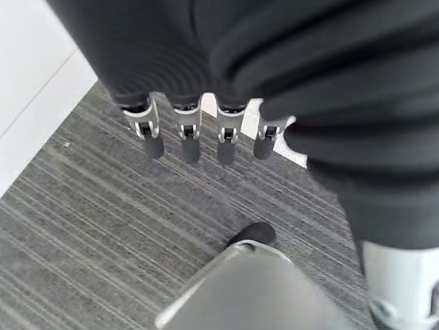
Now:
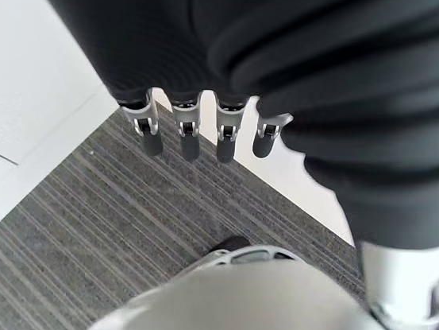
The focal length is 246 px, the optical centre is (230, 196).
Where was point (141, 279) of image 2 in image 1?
[150, 288]
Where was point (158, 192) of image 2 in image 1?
[155, 183]
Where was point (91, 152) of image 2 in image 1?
[66, 144]
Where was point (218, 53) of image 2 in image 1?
on the gripper
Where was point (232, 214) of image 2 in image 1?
[248, 197]
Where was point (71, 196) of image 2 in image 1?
[49, 200]
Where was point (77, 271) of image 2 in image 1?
[70, 290]
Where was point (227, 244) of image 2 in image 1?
[247, 233]
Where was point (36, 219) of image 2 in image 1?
[10, 233]
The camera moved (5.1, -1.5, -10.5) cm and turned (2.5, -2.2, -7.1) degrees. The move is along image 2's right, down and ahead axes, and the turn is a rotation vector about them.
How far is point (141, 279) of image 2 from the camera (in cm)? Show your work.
Match in image 1: (150, 288)
Lens distortion: small
With the camera's turn undone = (150, 288) rotated by (-2.5, 2.2, 7.1) degrees = (148, 289)
Shift in y = 289 - 279 = 10 px
Pixels from centre = 289 - 196 = 93 px
Depth = (focal length · move down - pixels from centre · move ahead) / shift = (246 · (-1.5) - 93 · (-10.5)) / 10 = (-369 - (-976.5)) / 10 = 607.5 / 10 = 60.8 cm
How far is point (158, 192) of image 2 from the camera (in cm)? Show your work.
Match in image 1: (155, 183)
Lens distortion: small
With the camera's turn undone = (155, 183) rotated by (-2.5, 2.2, 7.1) degrees = (167, 185)
Shift in x = 167 - 158 = 9 px, too small to triangulate
Depth ≈ 65.4 cm
